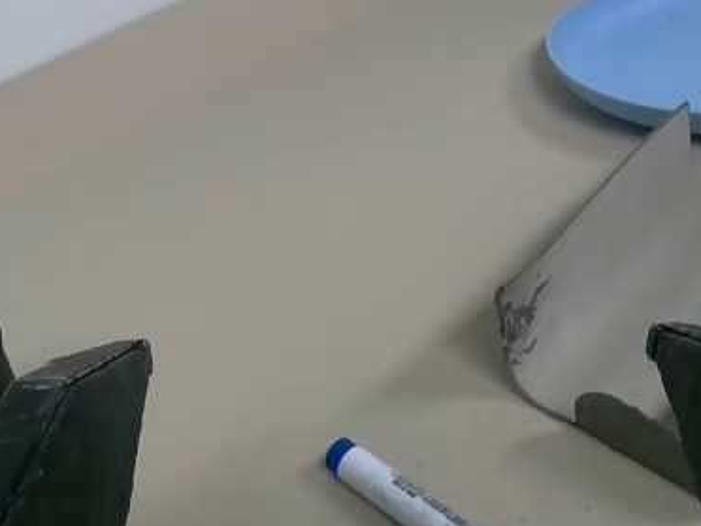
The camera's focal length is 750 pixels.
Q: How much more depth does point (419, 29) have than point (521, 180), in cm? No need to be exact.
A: 15 centimeters
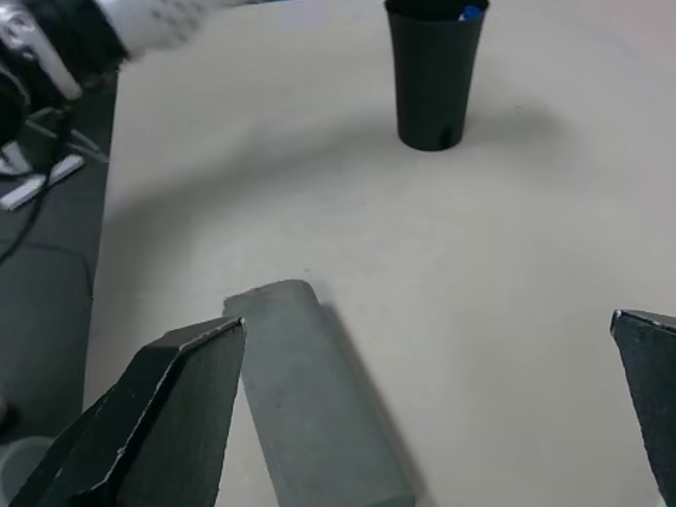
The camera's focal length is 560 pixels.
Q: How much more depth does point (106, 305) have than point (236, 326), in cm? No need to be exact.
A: 24 centimeters
